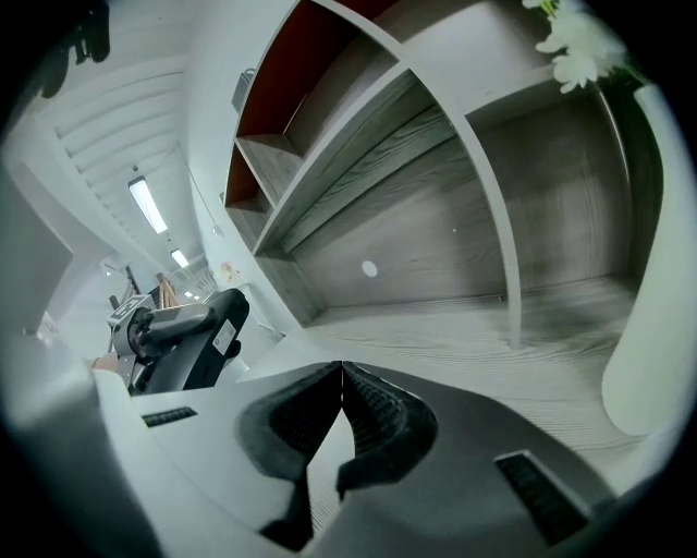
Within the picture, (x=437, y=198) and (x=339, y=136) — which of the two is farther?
(x=437, y=198)

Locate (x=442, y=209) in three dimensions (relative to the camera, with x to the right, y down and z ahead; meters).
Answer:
(0.151, -0.114, 0.235)

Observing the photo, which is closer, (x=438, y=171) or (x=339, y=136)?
(x=339, y=136)

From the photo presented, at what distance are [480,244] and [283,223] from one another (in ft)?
1.36

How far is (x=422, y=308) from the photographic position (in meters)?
0.34

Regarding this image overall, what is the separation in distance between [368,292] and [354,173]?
0.995 ft

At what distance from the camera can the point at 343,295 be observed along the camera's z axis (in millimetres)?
540

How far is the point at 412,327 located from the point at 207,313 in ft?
1.05

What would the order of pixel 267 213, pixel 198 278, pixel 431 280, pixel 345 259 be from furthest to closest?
pixel 198 278 > pixel 267 213 > pixel 345 259 > pixel 431 280

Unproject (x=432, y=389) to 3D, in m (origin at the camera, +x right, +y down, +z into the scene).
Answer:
(0.042, 0.055, 0.068)

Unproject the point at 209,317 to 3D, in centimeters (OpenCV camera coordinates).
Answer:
(-14.2, 3.8, 13.5)

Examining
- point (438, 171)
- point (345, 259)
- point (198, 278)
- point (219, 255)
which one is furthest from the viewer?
point (198, 278)

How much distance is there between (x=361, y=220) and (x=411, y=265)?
14.4 cm

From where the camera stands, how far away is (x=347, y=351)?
1.112 ft

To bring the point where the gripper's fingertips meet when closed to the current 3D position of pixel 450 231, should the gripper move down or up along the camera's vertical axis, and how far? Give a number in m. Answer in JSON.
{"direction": "up", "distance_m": 0.135}

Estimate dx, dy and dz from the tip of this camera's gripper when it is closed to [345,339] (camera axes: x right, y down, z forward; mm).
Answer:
(-3, 92, 280)

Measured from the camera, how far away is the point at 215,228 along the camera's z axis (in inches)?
47.44

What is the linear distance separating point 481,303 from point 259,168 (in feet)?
1.61

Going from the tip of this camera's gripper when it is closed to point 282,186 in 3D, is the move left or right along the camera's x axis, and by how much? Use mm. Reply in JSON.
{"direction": "left", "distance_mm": 129}

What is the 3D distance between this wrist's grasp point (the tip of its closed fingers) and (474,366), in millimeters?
184

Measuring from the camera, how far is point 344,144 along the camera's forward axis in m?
0.17

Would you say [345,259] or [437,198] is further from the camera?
[345,259]

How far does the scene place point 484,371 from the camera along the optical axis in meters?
0.15

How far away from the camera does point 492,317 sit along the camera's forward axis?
0.21 metres

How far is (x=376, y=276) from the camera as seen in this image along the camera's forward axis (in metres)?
0.41

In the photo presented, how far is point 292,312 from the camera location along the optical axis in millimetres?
560

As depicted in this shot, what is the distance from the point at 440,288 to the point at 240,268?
1.50 m
